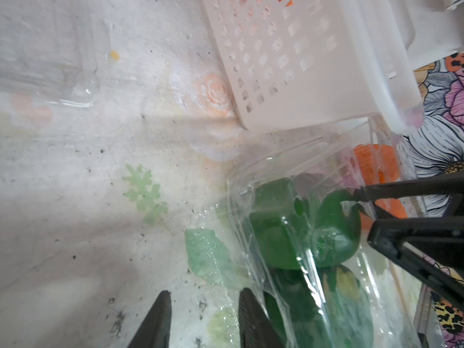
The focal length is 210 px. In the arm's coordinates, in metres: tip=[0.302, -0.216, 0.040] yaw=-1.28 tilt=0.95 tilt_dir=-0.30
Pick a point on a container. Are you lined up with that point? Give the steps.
Container: at (316, 63)
Going straight down, the gripper lands at: (173, 291)
Gap right in the image ~ 0.044 m
Gap up in the image ~ 0.114 m
Image right, in the arm's axes = (cos(yaw), sin(yaw)) = (cos(-1.28), sin(-1.28)) = (0.287, -0.958)
Image up, in the arm's axes = (-sin(yaw), cos(yaw)) = (0.958, 0.287)
Move = gap right * image right + gap up * image up = 0.044 * (0.287, -0.958) + 0.114 * (0.958, 0.287) = (0.122, -0.009) m
Target = tip + move = (0.302, -0.216) + (0.122, -0.009) = (0.424, -0.225) m
Distance to move = sqrt(0.122**2 + (-0.009)**2) = 0.122 m
Lined up (within 0.02 m)? 0.122 >= 0.02, so no
